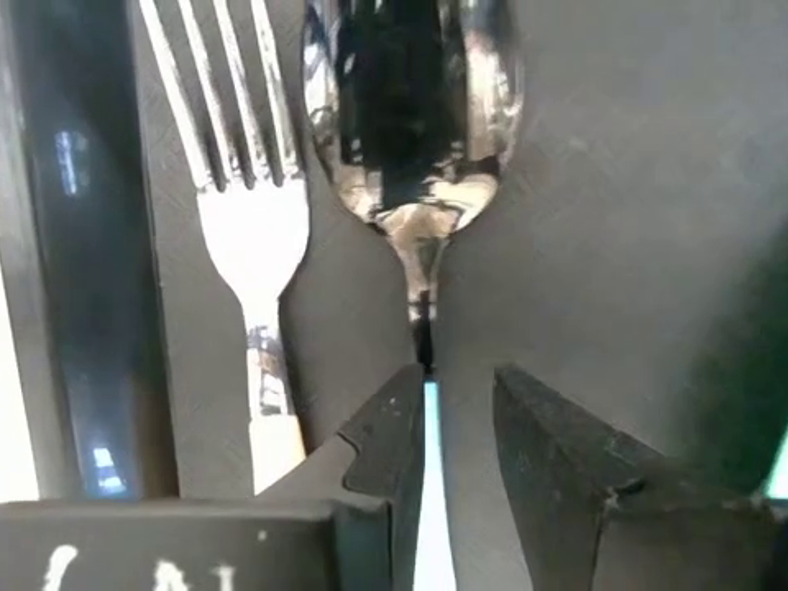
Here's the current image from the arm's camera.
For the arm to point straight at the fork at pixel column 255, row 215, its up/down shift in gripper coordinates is 0.032 m up.
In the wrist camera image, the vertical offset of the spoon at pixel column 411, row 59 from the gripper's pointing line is 0.064 m up.
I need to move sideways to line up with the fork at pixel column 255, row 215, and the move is 0.044 m left.
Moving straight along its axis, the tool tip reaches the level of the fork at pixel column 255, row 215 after 0.022 m.
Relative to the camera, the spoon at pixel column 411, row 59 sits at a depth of 0.102 m.
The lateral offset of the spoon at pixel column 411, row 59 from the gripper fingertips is 0.009 m left.
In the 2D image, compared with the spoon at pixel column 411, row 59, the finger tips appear lower.
